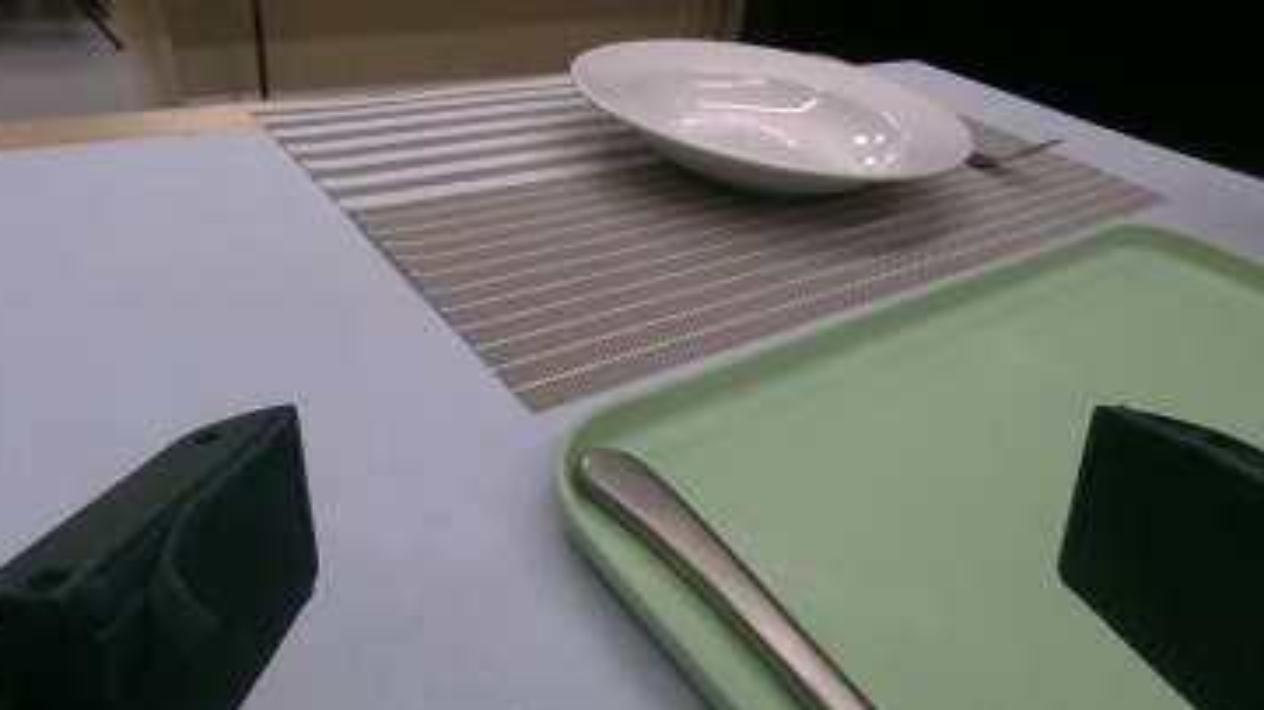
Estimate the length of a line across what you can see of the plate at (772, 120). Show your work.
True size: about 19.6 cm
Edges: (578, 89), (969, 154)
Size in the image = sqrt((969 - 578)^2 + (154 - 89)^2) = 396 px
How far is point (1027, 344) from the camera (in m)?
0.296
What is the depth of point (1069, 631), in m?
0.189
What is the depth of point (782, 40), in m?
1.575
